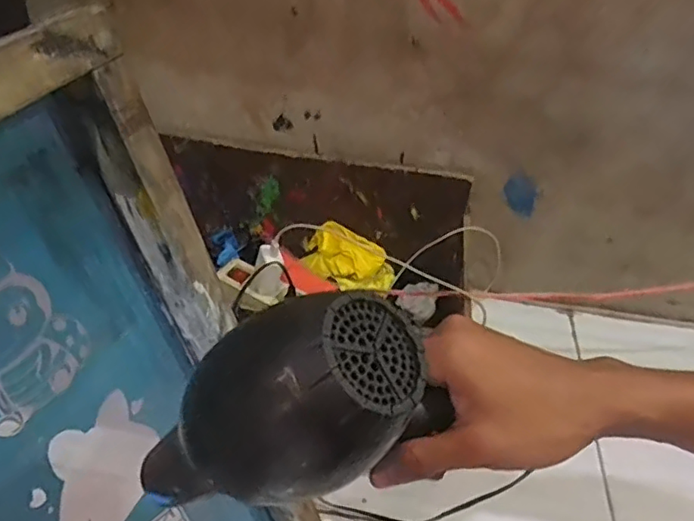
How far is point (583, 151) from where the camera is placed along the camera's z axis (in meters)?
0.754

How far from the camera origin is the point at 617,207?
2.694ft

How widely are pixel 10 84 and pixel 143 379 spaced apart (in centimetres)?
22.6

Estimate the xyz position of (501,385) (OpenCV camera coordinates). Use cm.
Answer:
(7.6, 6.2, 28.7)

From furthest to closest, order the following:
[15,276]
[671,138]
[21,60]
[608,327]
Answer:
[608,327] → [671,138] → [15,276] → [21,60]

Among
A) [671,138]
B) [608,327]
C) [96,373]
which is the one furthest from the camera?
[608,327]

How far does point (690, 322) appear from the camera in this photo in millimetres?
877

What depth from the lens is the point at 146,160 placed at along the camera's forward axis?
14.53 inches

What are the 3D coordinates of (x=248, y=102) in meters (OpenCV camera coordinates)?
(-0.129, -0.207, 0.761)

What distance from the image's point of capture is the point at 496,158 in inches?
31.62

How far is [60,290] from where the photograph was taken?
360 mm

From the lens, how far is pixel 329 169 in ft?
2.556

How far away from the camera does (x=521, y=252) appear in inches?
37.01

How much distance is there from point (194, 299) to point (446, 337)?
0.207m

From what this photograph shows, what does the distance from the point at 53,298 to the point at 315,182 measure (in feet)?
1.588

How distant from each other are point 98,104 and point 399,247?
0.561 m

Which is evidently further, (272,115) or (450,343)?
(272,115)

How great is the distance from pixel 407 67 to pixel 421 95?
1.69 inches

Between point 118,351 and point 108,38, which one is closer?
point 108,38

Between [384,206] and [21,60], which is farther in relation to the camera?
[384,206]

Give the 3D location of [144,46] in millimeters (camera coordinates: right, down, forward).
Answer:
(-251, -266, 722)

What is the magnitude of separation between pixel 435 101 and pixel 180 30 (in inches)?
12.87

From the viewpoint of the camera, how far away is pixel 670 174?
74.2 cm
